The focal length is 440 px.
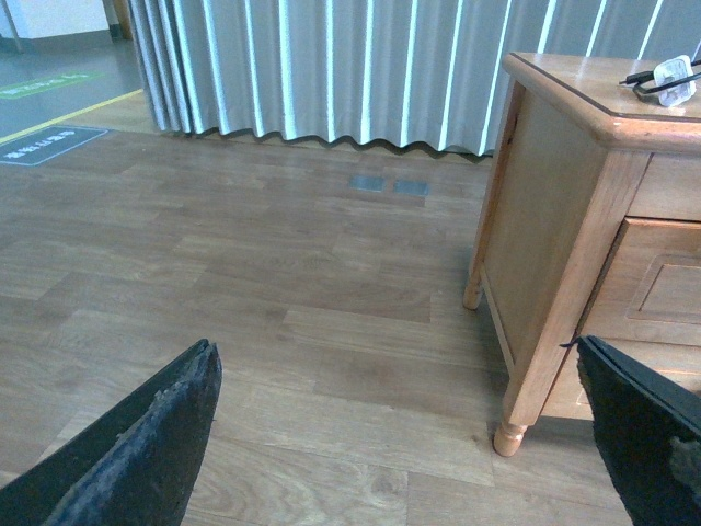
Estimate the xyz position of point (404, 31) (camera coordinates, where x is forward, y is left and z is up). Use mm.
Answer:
(1563, -197, 857)

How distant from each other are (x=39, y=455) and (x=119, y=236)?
65.5cm

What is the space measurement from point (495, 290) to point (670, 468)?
73.8cm

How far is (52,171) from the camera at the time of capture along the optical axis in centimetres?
150.3

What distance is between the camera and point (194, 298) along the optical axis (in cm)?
96.2

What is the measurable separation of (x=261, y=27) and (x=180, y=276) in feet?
3.598

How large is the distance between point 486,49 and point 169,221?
1.244 meters

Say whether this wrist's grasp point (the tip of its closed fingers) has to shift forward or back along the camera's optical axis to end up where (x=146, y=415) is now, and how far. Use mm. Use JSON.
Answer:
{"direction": "back", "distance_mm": 30}

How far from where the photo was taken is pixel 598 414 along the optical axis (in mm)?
90

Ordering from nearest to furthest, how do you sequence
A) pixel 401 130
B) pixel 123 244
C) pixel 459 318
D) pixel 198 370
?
1. pixel 198 370
2. pixel 459 318
3. pixel 123 244
4. pixel 401 130

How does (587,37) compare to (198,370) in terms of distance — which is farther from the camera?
(587,37)

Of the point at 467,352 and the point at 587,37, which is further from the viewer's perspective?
the point at 587,37

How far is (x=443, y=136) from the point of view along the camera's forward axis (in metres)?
1.758

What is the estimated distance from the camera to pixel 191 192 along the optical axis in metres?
1.409

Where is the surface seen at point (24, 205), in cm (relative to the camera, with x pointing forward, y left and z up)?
(128.5, 96.7, 19.0)

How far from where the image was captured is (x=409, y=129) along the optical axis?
1.766m

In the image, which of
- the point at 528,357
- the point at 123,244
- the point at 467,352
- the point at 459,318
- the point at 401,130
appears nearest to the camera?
the point at 528,357

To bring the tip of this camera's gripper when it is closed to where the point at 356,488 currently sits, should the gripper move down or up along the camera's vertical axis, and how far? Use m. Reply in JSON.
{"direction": "down", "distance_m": 0.290}

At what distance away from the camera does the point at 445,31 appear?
155.5 cm

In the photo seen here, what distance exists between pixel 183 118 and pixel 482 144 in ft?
4.082

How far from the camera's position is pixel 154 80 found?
1.783 metres

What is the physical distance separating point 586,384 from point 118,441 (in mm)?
91

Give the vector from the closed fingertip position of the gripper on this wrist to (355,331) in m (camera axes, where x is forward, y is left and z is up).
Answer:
(0.795, -0.001, -0.109)

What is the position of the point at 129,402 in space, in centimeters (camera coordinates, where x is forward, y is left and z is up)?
(7.4, 3.8, -2.3)

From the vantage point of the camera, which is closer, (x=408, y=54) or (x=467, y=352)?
(x=467, y=352)

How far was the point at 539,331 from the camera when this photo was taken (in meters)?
0.516

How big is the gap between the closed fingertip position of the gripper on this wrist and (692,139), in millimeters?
397
